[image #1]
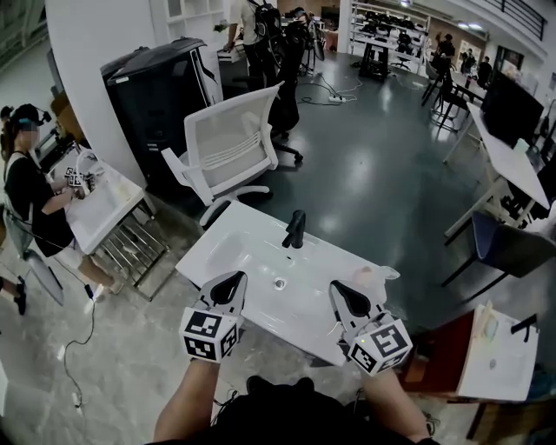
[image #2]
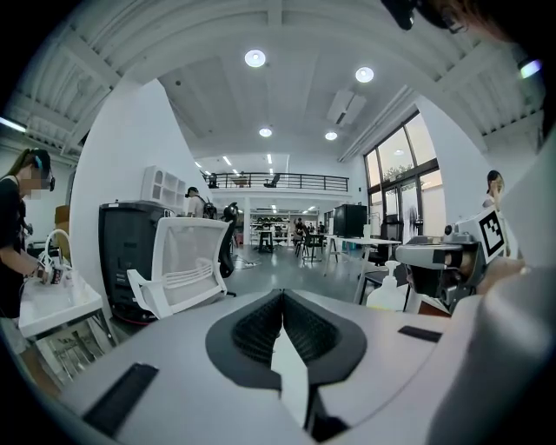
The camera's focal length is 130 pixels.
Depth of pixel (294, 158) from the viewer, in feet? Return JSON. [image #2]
{"estimate_ft": 20}
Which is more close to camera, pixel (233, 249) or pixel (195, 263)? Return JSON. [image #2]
{"estimate": "pixel (195, 263)"}
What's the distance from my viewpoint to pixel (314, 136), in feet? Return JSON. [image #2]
{"estimate_ft": 18}
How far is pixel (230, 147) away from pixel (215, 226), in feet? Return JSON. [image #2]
{"estimate_ft": 22}
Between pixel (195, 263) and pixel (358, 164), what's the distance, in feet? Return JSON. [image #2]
{"estimate_ft": 23}
